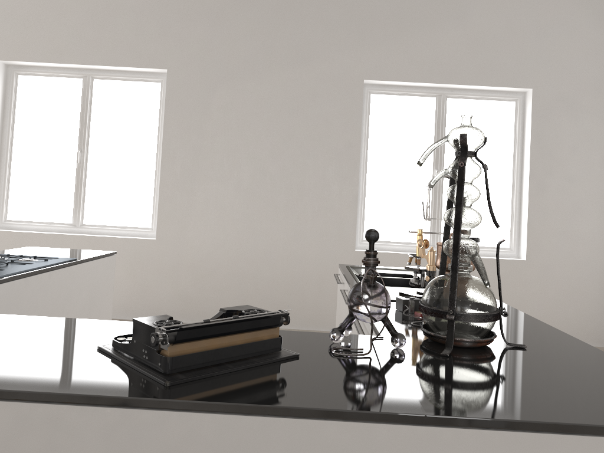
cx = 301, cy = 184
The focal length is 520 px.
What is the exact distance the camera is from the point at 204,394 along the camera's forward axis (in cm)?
98

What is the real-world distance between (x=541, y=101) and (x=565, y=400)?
493 centimetres

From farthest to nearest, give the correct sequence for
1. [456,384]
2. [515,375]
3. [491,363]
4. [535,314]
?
1. [535,314]
2. [491,363]
3. [515,375]
4. [456,384]

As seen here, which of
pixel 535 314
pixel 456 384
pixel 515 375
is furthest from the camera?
pixel 535 314

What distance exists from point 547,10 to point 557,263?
262 cm

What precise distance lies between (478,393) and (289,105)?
4.54 m

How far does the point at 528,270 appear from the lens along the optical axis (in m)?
5.32

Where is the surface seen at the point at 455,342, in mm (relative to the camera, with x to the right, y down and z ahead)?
(413, 427, 1406)

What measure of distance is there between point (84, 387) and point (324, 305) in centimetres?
447

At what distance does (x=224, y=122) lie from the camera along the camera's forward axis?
17.7 ft

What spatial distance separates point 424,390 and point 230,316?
50 centimetres

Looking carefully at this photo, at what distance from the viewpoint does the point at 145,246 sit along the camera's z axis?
5.36 meters

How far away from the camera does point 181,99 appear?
5417mm

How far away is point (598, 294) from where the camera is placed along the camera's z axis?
5305 millimetres

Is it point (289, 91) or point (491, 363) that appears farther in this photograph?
point (289, 91)

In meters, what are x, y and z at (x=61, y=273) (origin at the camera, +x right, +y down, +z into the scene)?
(-1.22, 0.45, 2.64)

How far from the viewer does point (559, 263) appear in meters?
5.32

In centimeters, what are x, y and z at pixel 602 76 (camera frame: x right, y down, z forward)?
(311, -112, 540)

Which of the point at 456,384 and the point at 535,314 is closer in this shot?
the point at 456,384

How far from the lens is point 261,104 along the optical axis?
5409 mm

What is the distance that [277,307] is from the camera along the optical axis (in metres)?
5.32

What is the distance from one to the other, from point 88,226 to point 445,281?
479 cm

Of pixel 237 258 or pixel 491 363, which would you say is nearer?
pixel 491 363
